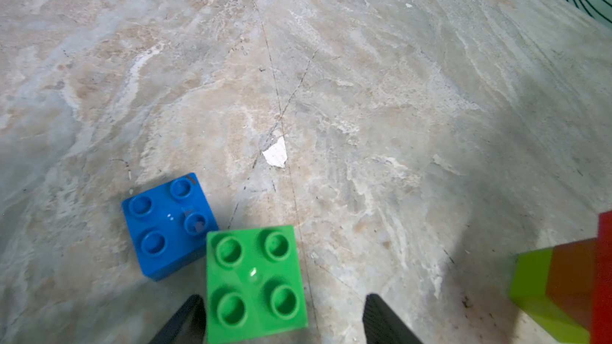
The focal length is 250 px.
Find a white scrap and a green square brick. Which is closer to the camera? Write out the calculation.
White scrap: pixel (275, 154), depth ≈ 15.5 cm
Green square brick: pixel (255, 286), depth ≈ 8.4 cm
Depths: 8.4 < 15.5
Closer to the camera: green square brick
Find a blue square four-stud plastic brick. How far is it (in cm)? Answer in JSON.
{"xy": [171, 222], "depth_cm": 10.5}
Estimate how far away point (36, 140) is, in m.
0.131
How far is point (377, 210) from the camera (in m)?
0.151
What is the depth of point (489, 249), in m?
0.154
